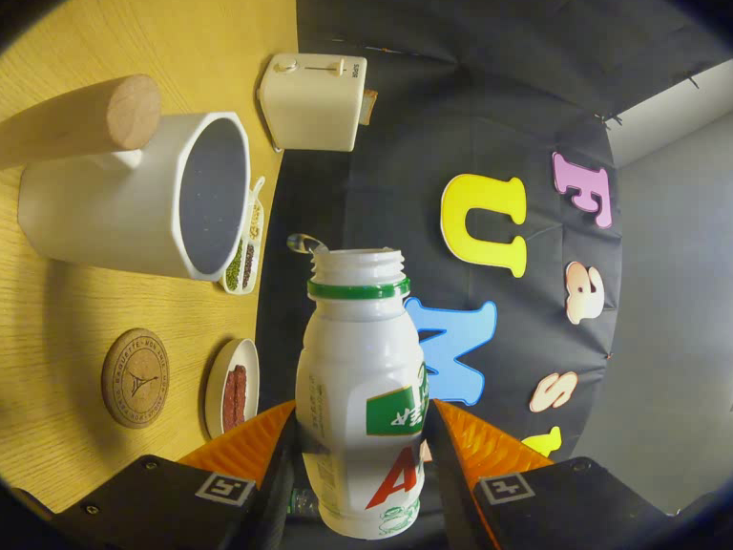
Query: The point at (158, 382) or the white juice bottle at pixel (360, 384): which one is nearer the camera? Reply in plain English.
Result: Depth-wise, of the point at (158, 382) and the white juice bottle at pixel (360, 384), the nearer is the white juice bottle at pixel (360, 384).
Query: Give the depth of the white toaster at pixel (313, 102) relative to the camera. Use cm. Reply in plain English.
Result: Relative to the camera, the white toaster at pixel (313, 102) sits at a depth of 50.8 centimetres.
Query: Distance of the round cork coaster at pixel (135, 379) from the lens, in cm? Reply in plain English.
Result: The distance between the lens and the round cork coaster at pixel (135, 379) is 19.0 centimetres.
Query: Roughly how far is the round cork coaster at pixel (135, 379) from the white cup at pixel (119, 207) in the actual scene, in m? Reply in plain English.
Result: The estimated distance from the white cup at pixel (119, 207) to the round cork coaster at pixel (135, 379) is 0.186 metres.
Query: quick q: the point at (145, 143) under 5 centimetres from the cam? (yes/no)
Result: no
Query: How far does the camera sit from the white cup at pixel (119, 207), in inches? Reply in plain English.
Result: In camera coordinates, the white cup at pixel (119, 207) has a depth of 3.6 inches.
